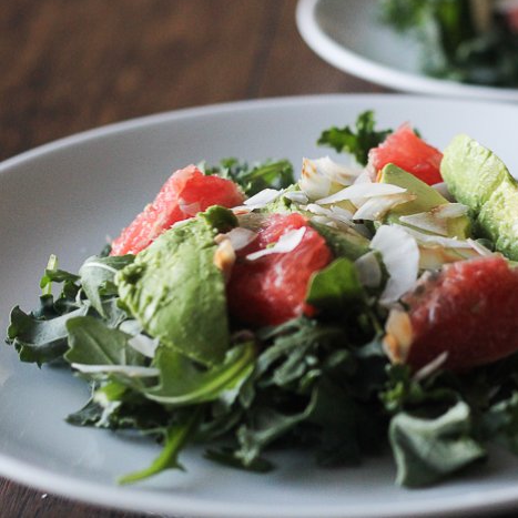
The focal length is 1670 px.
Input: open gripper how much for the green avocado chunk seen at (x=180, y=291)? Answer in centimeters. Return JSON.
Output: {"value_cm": 3.3}
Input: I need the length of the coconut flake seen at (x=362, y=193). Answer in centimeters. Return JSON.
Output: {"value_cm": 3.2}
